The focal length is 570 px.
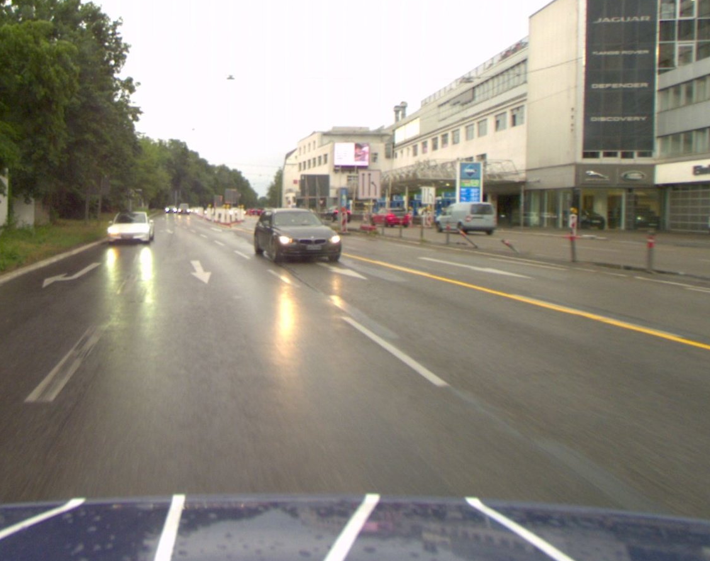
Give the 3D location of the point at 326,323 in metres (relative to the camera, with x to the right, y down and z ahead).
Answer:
(-0.49, 0.59, 8.33)

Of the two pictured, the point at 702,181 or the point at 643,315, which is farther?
the point at 702,181

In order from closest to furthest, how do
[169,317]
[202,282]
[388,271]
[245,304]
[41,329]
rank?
[41,329] → [169,317] → [245,304] → [202,282] → [388,271]

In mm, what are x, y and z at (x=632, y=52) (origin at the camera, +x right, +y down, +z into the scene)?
(19812, -17562, 50038)

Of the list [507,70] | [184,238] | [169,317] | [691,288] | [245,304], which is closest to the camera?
[169,317]

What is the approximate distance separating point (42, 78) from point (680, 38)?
4890 cm

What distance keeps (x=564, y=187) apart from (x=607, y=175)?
3.00 m

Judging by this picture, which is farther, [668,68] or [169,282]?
[668,68]

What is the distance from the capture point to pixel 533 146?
57.2 metres

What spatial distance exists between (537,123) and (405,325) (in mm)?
52147

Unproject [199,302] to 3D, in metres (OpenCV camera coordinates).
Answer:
(-2.70, 0.43, 9.71)

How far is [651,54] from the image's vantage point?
50.2 meters

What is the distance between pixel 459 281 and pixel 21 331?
8960mm

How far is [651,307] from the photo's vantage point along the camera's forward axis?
10.8 m

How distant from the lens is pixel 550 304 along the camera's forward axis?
421 inches

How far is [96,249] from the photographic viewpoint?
68.7ft

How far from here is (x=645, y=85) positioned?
50.5 m

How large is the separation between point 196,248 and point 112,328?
13619 millimetres

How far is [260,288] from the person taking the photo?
11417 millimetres

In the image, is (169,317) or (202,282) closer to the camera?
(169,317)

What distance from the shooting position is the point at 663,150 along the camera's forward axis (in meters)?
51.3

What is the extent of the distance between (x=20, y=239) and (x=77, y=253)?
333 centimetres

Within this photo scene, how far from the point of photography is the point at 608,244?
2813cm
